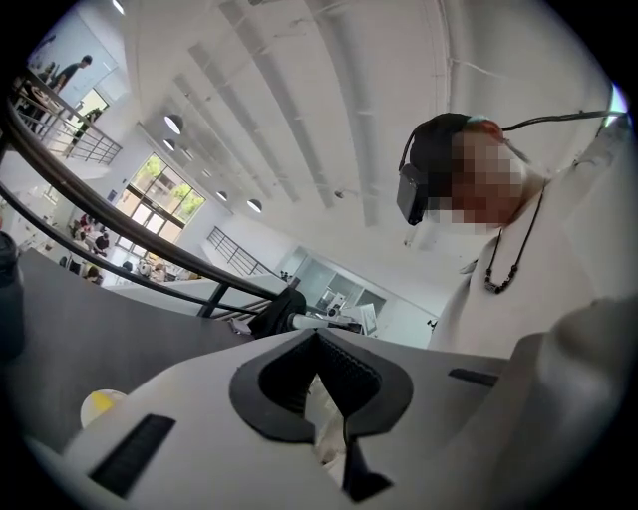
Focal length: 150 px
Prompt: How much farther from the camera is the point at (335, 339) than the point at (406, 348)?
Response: 0.9 inches

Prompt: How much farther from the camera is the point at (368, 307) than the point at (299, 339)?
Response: 8.7 inches

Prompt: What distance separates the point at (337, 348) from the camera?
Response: 3.4 inches

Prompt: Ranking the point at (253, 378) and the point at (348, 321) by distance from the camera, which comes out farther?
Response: the point at (348, 321)

